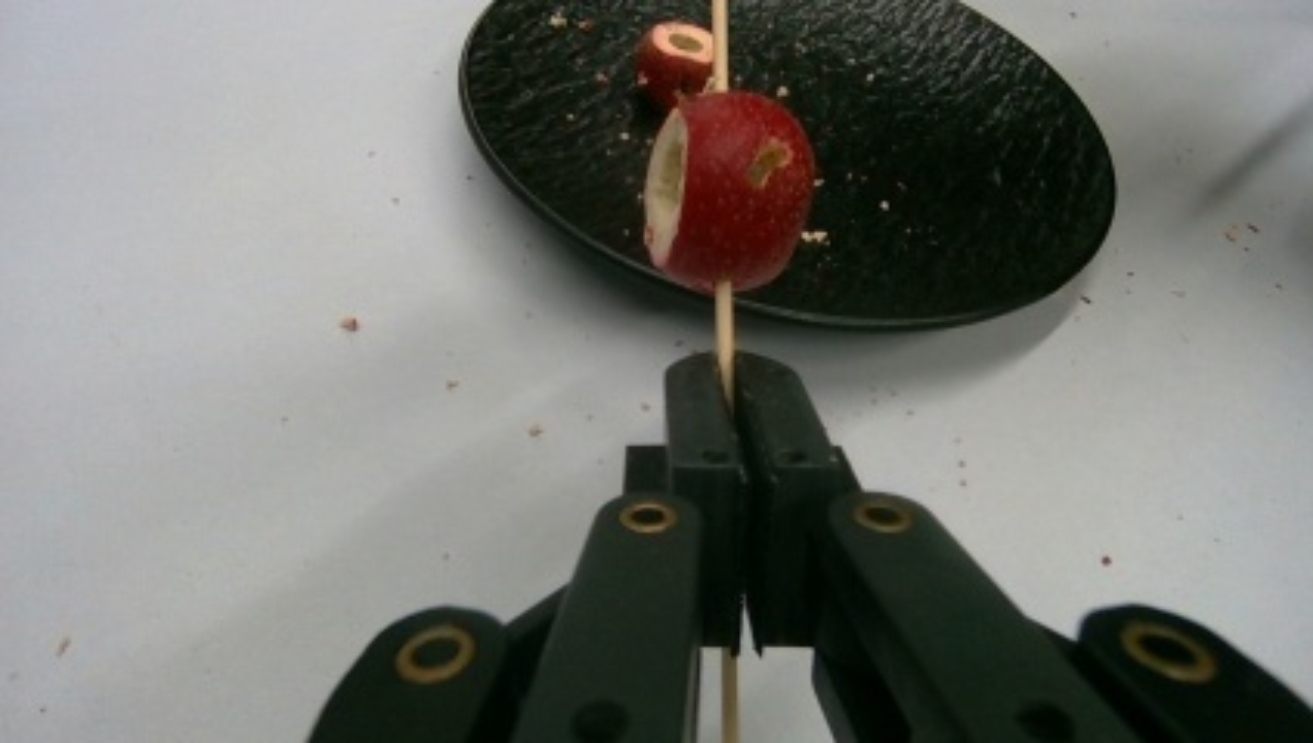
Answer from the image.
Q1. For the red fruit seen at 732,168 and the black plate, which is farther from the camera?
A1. the black plate

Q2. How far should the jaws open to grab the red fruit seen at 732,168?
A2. about 2.3 centimetres

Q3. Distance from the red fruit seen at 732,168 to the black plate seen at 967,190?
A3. about 15.9 centimetres

